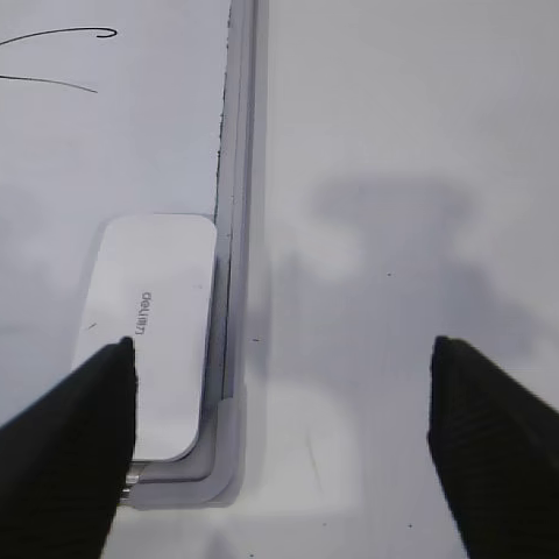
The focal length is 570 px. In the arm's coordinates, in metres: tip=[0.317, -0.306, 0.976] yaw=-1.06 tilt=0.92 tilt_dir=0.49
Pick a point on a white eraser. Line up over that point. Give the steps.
White eraser: at (153, 273)
Where the gripper would land: (265, 486)
Offset right in the image ≈ -0.058 m
Offset up in the image ≈ 0.099 m
Image right, in the arm's axes = (cos(yaw), sin(yaw)) = (cos(-1.06), sin(-1.06)) = (0.489, -0.872)
Image up, in the arm's axes = (-sin(yaw), cos(yaw)) = (0.872, 0.489)
Move = offset right × image right + offset up × image up = -0.058 × (0.489, -0.872) + 0.099 × (0.872, 0.489) = (0.058, 0.099) m
Target = tip + move = (0.317, -0.306) + (0.058, 0.099) = (0.375, -0.207) m
Distance to move = √(0.058² + 0.099²) = 0.115 m
Lined up to begin with (within 0.02 m)? 0.115 ≥ 0.02, so no
